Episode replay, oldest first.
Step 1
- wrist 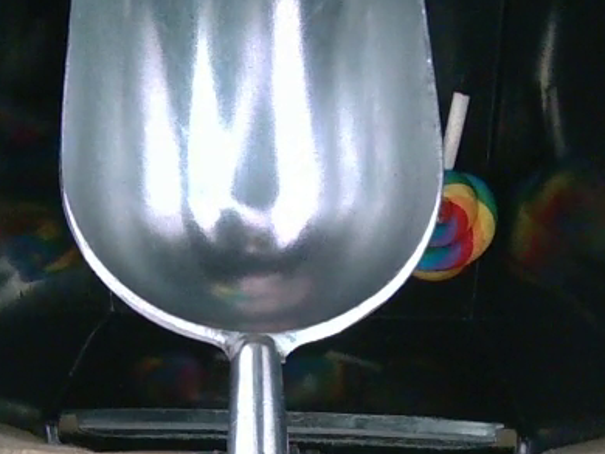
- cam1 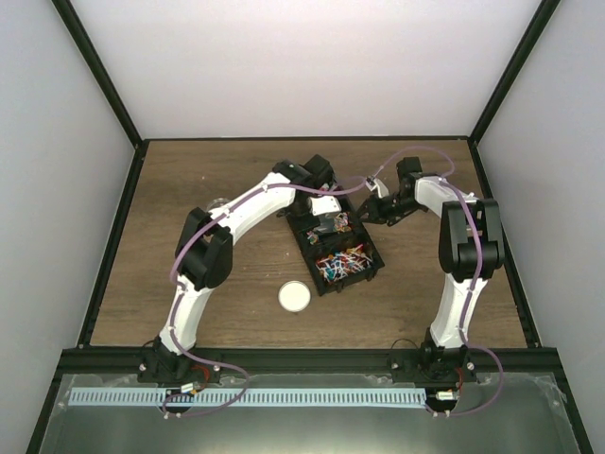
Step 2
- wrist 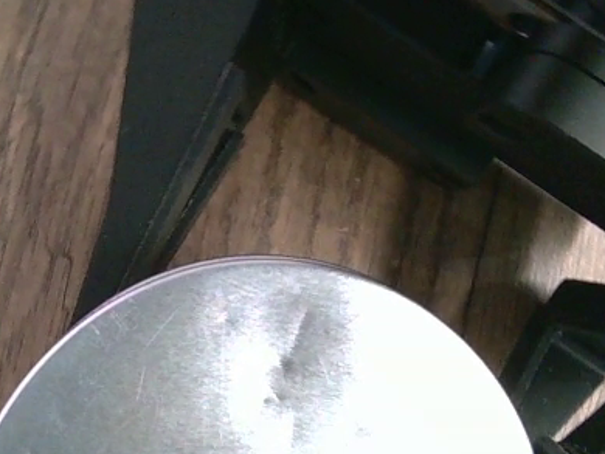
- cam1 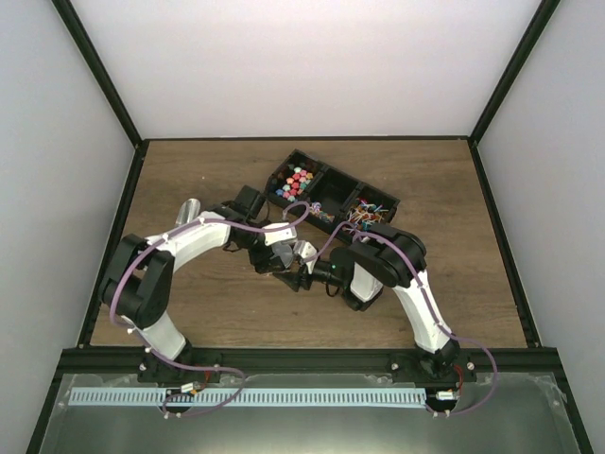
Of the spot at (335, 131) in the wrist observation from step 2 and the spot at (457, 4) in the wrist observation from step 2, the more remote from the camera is the spot at (335, 131) in the wrist observation from step 2.
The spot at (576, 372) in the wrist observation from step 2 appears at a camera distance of 5.1 inches.
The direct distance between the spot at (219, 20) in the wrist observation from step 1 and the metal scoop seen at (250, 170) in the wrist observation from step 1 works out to 1.1 inches.
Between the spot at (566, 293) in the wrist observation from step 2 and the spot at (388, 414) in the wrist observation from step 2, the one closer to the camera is the spot at (388, 414) in the wrist observation from step 2.
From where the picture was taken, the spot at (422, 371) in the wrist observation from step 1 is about 5.7 inches away.
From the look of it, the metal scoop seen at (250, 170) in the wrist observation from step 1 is 4.2 inches from the camera.
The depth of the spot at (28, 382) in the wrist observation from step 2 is 3.0 inches.
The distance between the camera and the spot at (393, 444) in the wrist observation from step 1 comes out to 5.1 inches.
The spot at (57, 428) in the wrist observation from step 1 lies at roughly 4.9 inches from the camera.
